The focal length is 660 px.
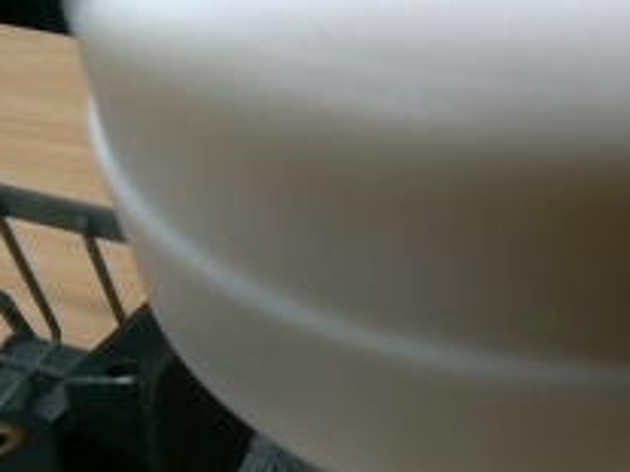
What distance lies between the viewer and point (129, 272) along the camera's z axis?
0.313m

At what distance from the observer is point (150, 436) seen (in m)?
0.073

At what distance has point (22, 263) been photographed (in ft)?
0.666

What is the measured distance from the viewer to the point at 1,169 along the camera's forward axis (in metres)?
0.380

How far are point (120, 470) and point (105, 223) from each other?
112mm

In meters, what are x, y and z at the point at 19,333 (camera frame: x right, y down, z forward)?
(-0.092, 0.031, 0.230)

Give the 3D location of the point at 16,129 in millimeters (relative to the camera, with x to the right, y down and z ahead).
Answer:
(-163, -59, 409)

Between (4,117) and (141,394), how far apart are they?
0.393 m

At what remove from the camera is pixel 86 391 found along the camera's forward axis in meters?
0.073

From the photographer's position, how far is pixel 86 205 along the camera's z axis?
178mm

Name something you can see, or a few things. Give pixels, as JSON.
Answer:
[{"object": "container", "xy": [573, 199]}]

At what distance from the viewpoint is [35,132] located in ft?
1.334

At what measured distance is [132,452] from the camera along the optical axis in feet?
0.241
